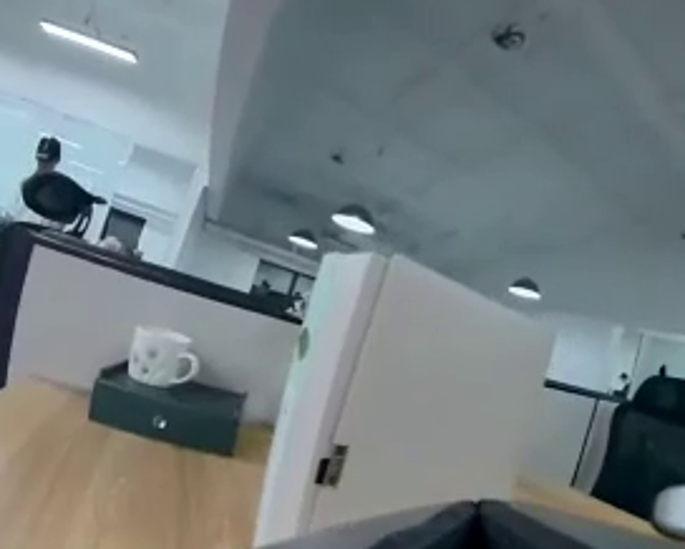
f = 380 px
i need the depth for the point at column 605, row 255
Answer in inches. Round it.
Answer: Roughly 188 in.
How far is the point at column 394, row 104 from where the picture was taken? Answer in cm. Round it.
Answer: It's about 399 cm away.
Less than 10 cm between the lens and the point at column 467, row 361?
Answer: No
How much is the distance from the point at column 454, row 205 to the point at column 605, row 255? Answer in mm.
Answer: Around 2486 mm, point to point.
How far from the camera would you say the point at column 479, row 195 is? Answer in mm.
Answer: Roughly 5012 mm from the viewpoint.
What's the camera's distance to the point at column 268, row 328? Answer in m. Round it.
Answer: That's 0.82 m.
